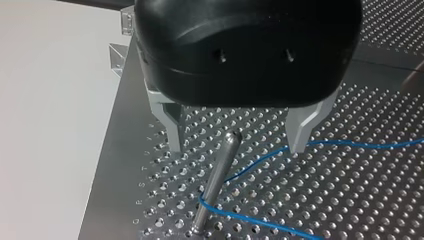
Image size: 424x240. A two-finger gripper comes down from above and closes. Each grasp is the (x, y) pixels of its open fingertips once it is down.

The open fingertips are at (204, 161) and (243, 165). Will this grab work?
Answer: Yes

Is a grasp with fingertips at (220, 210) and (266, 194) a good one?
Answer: No

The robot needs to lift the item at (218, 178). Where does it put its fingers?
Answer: [[198, 157], [245, 174]]

